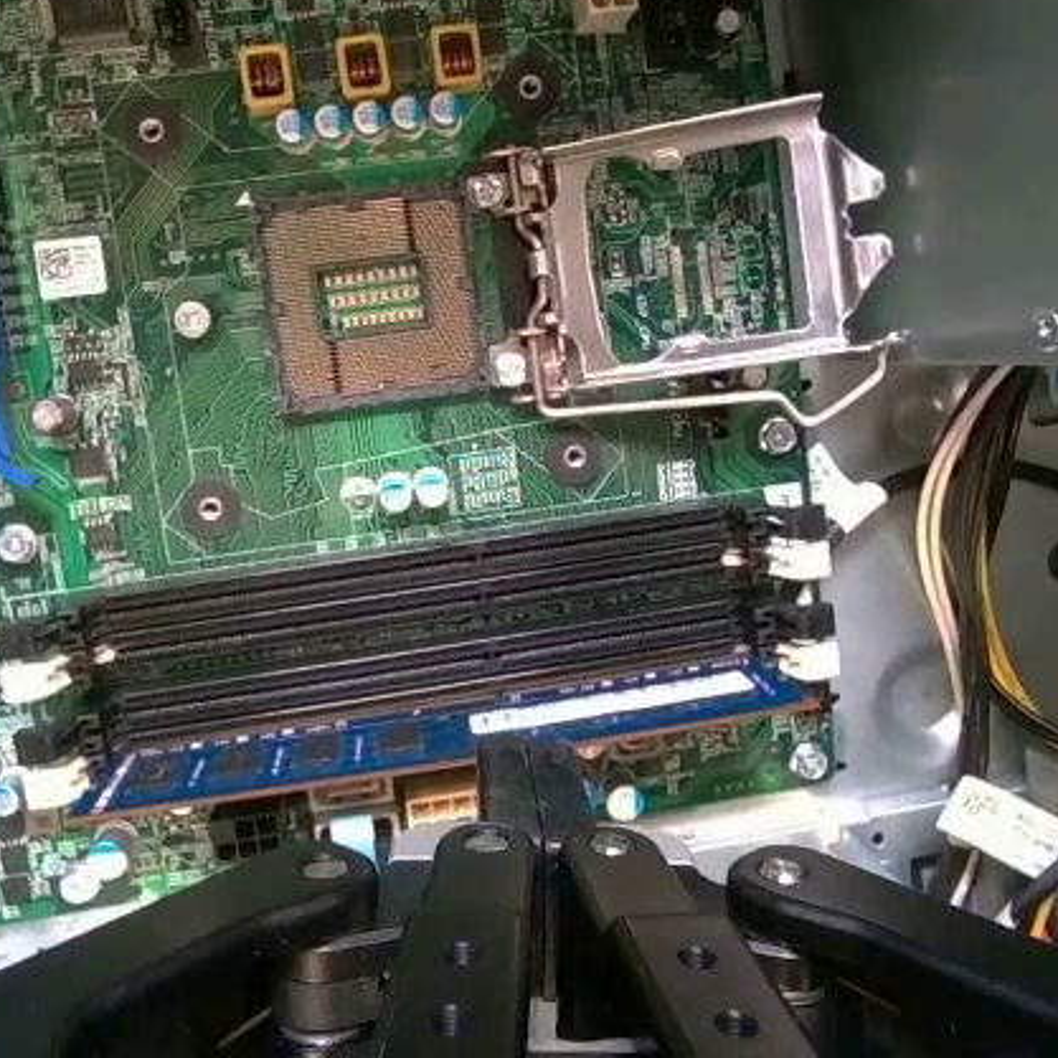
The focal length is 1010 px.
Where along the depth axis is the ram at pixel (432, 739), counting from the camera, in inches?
From the lens, the ram at pixel (432, 739) is about 7.4 in away.
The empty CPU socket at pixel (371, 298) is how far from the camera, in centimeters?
Along the camera's viewing axis, the empty CPU socket at pixel (371, 298) is 20.2 cm out.
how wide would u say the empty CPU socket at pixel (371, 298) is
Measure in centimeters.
For the empty CPU socket at pixel (371, 298), the width is 4.0 cm.
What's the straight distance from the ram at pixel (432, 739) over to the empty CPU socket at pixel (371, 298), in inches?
The segment joining the ram at pixel (432, 739) and the empty CPU socket at pixel (371, 298) has a length of 3.4 in.
